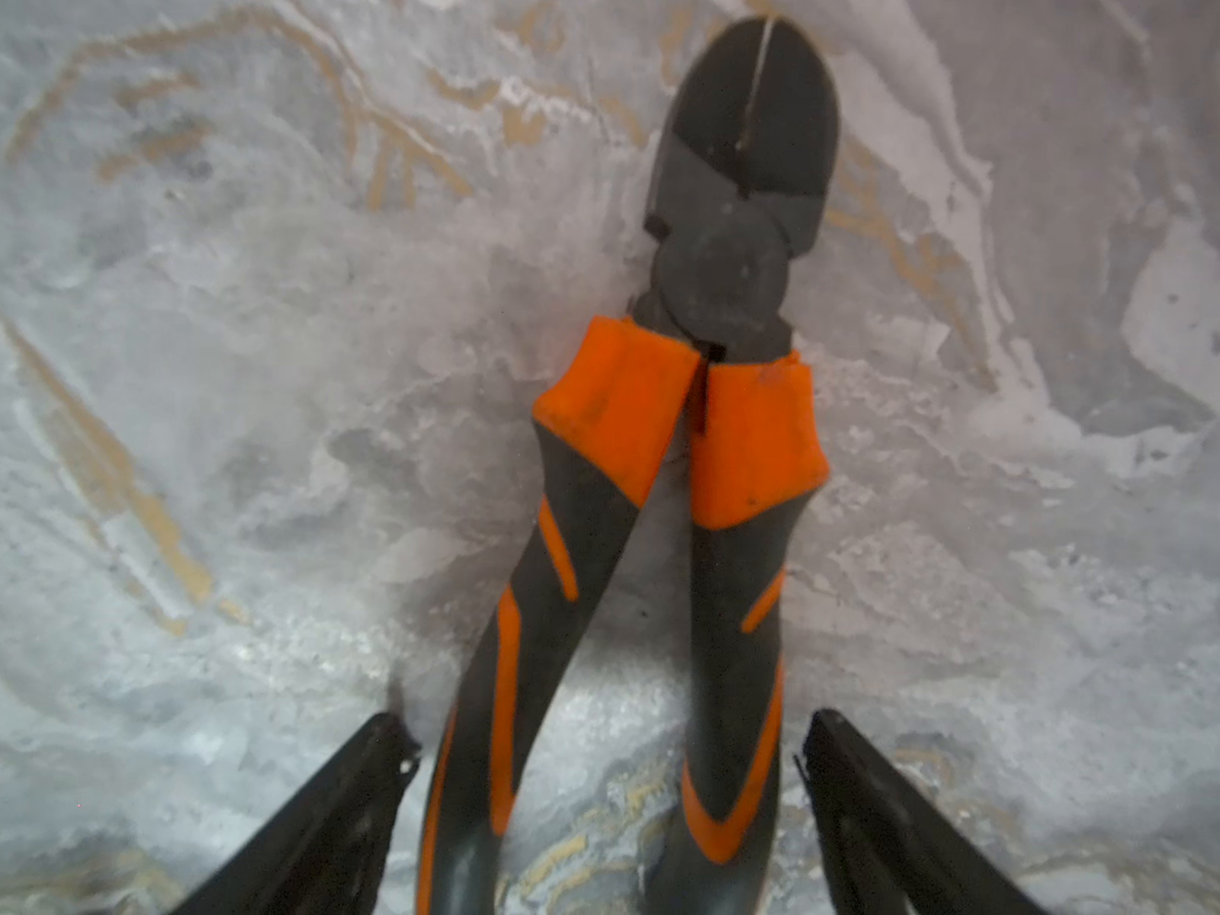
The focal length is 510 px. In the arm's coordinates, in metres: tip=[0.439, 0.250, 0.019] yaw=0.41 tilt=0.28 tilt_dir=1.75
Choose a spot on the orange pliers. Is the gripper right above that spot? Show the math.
Orange pliers: pixel (697, 348)
Where the gripper would land: (614, 723)
Offset right in the image ≈ 0.010 m
Offset up in the image ≈ 0.068 m
Image right, in the arm's axes = (cos(yaw), sin(yaw)) = (cos(0.41), sin(0.41)) = (0.917, 0.399)
Image up, in the arm's axes = (-sin(yaw), cos(yaw)) = (-0.399, 0.917)
Move = offset right * image right + offset up * image up = 0.010 * (0.917, 0.399) + 0.068 * (-0.399, 0.917) = (-0.018, 0.066) m
Target = tip + move = (0.439, 0.250) + (-0.018, 0.066) = (0.421, 0.316) m
Length of the move = sqrt((-0.018)^2 + 0.066^2) = 0.068 m
Lined up (within 0.02 m)? 0.068 >= 0.02, so no
